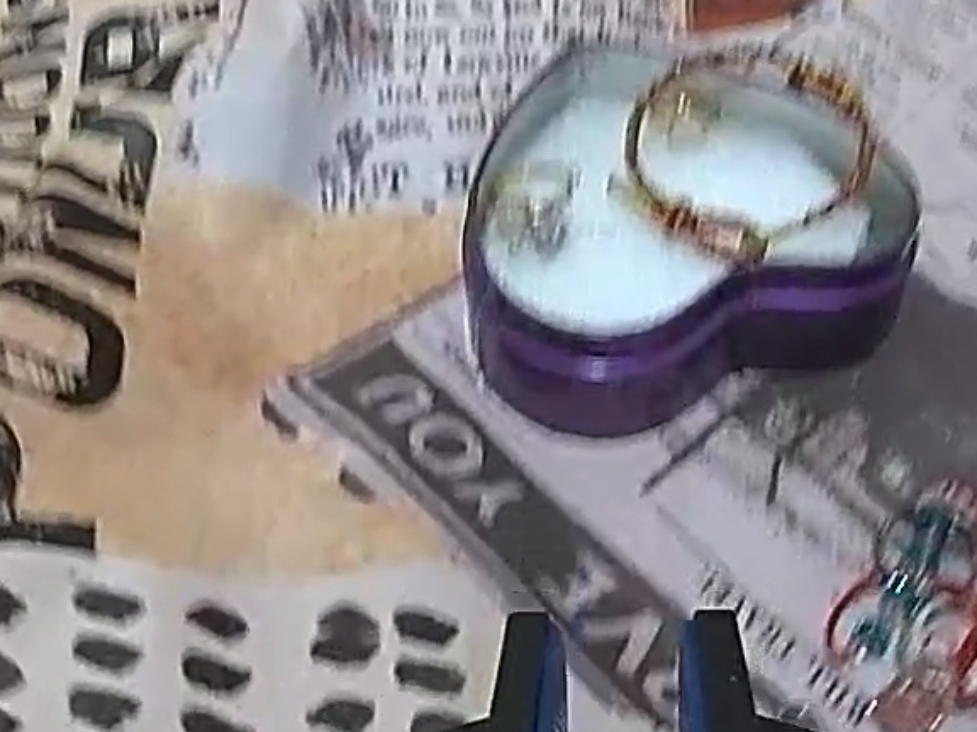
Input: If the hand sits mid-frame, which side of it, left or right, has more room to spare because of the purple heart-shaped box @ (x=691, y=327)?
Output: left
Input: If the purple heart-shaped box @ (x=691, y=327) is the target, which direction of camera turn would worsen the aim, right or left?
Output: left
